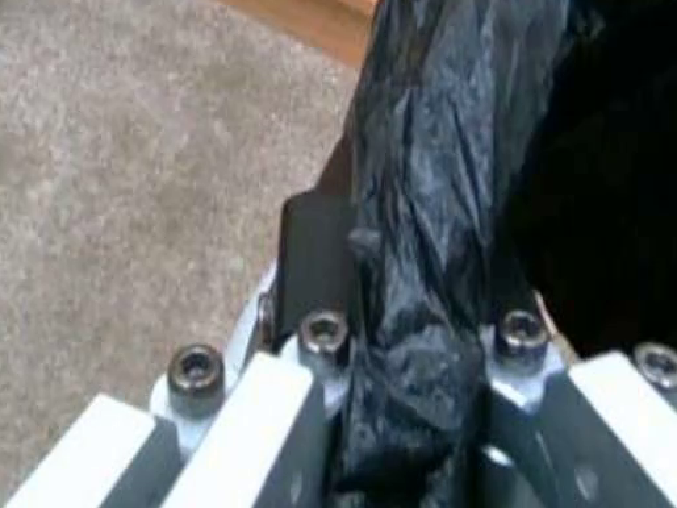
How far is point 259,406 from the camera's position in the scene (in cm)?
8.5

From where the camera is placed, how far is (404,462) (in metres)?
0.092

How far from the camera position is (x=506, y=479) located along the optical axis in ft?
0.327

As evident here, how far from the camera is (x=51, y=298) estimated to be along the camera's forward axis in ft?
1.386

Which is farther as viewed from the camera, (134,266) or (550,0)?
(134,266)

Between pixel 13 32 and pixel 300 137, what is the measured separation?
0.249 meters

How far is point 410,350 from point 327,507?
0.068ft

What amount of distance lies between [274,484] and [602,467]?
0.041 meters

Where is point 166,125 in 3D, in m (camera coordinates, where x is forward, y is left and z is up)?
(0.520, 0.142, 0.080)

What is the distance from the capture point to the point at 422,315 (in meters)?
0.096

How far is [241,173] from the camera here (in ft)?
1.702

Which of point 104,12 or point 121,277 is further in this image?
point 104,12

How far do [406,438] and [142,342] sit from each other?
0.363 metres

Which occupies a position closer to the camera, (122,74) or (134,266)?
(134,266)

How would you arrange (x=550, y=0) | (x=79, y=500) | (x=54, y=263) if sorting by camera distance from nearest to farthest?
(x=79, y=500) → (x=550, y=0) → (x=54, y=263)

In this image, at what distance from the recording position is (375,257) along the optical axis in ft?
0.331

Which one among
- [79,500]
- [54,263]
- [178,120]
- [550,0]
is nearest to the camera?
[79,500]

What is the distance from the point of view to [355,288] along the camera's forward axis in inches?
4.05

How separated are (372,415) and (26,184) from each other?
0.433m

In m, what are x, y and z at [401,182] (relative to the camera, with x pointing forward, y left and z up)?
(0.101, -0.010, 0.009)

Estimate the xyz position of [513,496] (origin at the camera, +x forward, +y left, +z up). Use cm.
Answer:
(10.0, -2.6, -2.7)

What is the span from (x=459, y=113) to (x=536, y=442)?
39 millimetres

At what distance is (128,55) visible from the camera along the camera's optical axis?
543 mm
